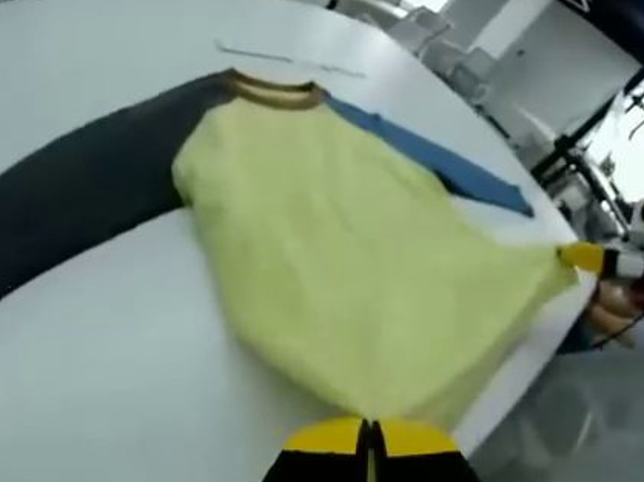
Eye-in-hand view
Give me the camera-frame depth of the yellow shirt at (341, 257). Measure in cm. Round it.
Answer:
25 centimeters
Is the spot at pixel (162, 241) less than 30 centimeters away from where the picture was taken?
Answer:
Yes
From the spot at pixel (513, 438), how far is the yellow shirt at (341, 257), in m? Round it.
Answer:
0.24 meters
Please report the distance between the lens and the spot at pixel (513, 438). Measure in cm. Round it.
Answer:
23 centimeters
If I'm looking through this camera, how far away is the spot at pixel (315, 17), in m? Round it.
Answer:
0.81 meters
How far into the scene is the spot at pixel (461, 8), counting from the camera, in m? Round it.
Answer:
3.31 meters
